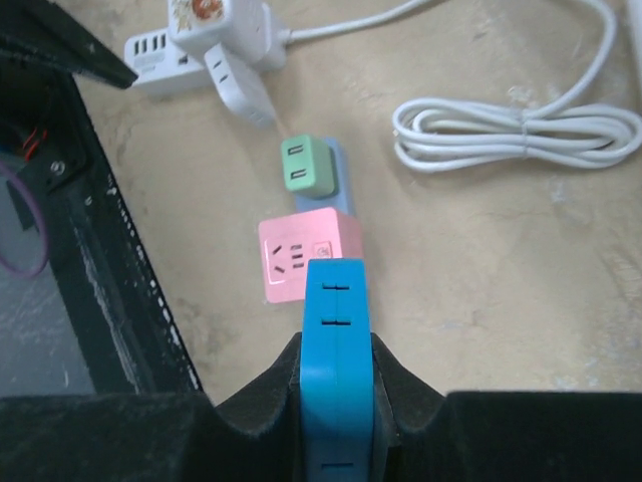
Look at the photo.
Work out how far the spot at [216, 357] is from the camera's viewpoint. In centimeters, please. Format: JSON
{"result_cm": 41.6}
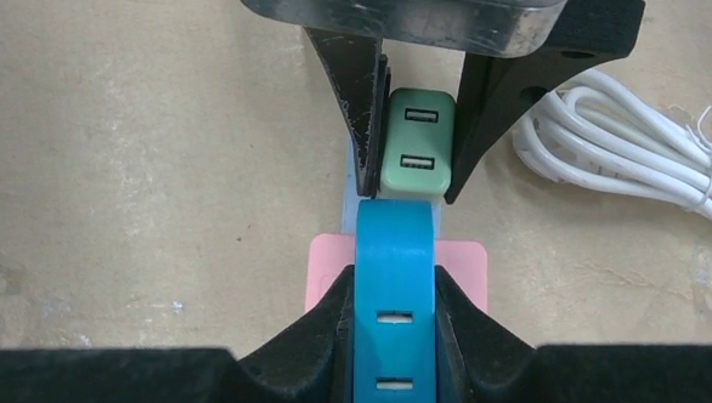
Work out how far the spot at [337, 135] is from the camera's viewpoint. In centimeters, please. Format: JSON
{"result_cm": 26.8}
